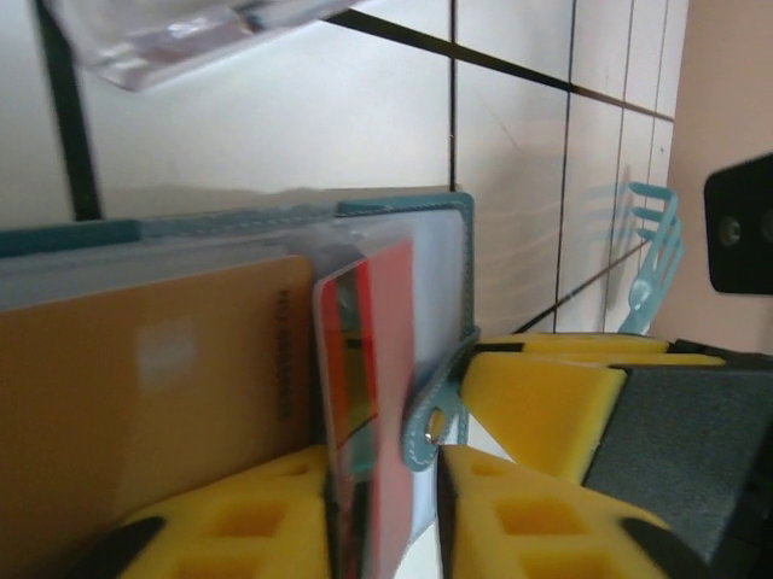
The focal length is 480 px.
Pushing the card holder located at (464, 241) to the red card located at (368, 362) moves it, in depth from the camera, closer
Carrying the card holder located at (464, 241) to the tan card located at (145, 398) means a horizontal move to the left in the frame.
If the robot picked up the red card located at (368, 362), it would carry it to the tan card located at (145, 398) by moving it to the left in the frame.
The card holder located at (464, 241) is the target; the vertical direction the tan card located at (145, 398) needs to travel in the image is up.
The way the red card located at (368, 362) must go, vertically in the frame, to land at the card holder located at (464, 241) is up.
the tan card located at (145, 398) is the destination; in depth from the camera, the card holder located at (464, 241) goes closer
